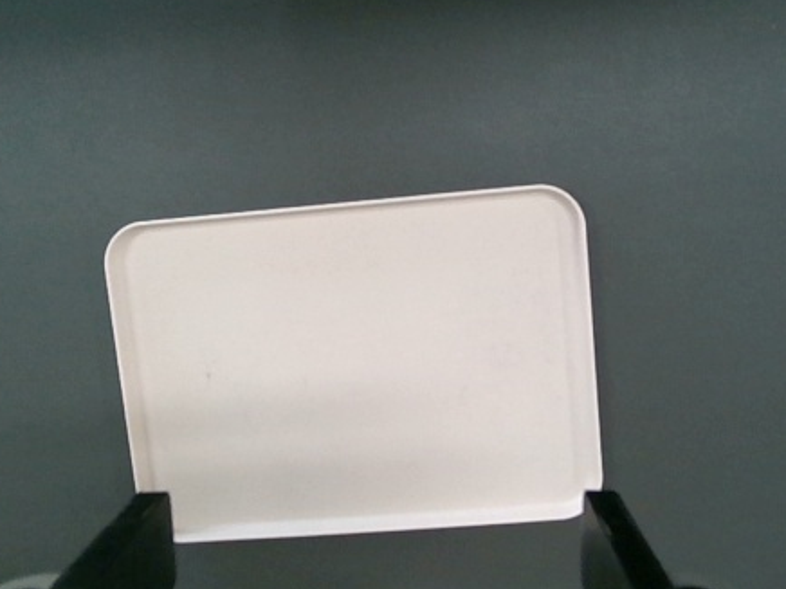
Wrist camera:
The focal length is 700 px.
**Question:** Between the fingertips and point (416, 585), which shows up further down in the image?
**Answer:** point (416, 585)

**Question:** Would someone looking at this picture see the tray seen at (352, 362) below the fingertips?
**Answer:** no

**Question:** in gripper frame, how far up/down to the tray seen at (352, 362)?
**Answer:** down 8 cm

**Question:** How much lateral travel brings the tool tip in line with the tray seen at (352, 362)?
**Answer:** left 4 cm

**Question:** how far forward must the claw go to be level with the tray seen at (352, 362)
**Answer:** 40 cm

